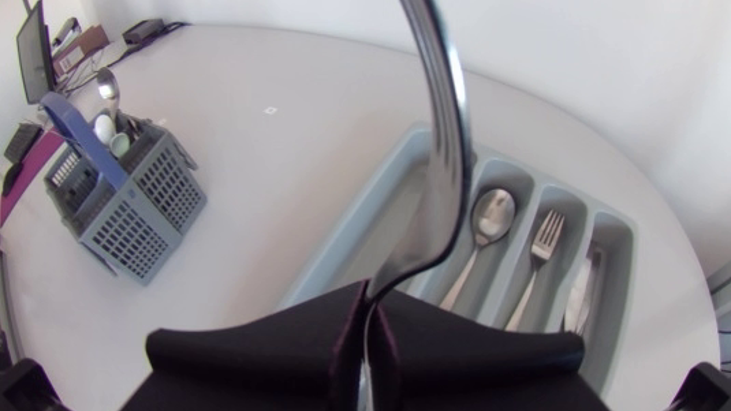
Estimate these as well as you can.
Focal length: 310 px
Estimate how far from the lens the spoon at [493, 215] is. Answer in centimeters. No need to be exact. 30 centimeters
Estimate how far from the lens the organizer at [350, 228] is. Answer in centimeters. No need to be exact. 28 centimeters
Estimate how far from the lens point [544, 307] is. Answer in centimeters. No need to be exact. 25 centimeters
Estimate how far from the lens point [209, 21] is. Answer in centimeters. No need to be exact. 79 centimeters
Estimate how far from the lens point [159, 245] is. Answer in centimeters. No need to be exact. 30 centimeters
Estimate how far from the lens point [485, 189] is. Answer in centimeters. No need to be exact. 32 centimeters
